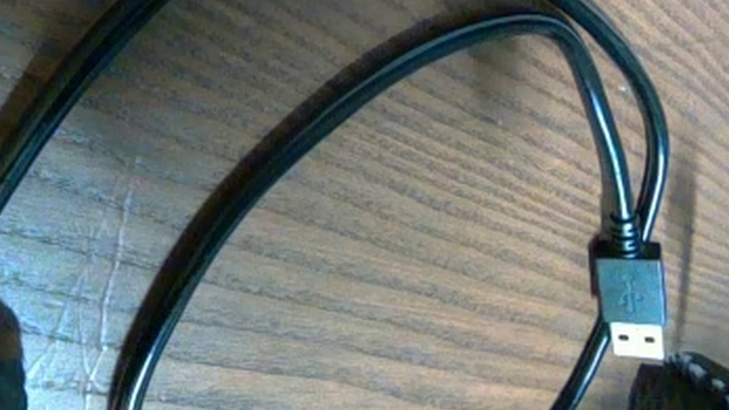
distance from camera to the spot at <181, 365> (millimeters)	114
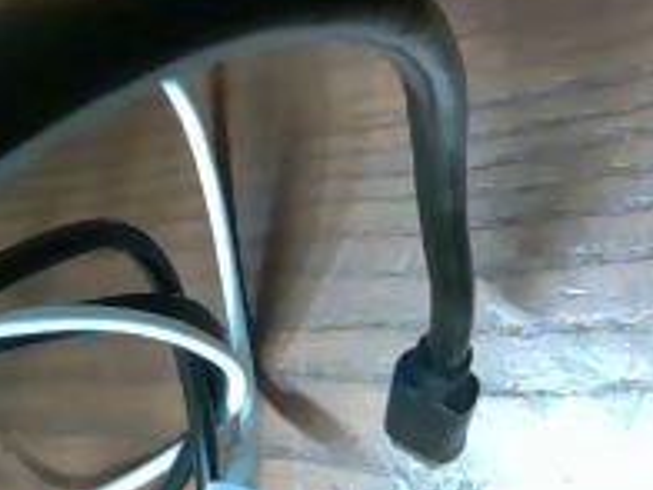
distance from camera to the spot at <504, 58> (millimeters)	162
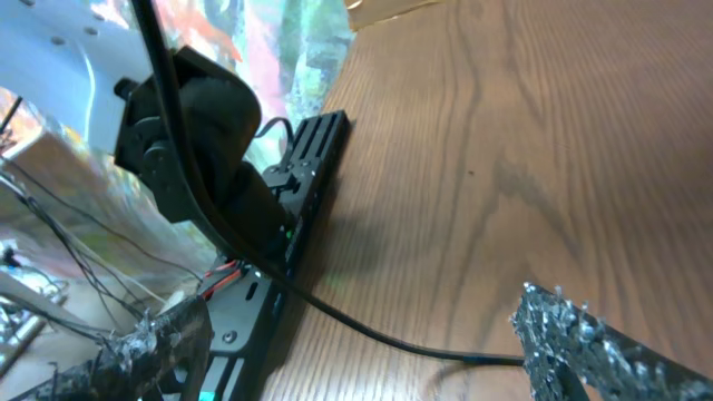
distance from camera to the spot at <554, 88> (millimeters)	350
